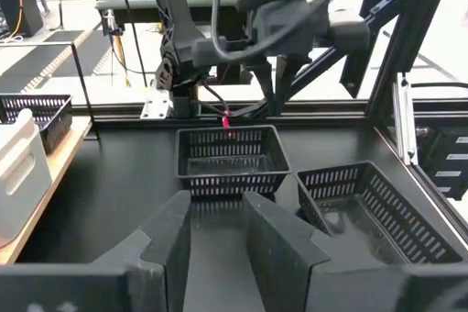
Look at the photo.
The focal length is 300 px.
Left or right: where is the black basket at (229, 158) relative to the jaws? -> Right
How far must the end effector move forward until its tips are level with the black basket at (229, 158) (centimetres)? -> Approx. 36.3 centimeters
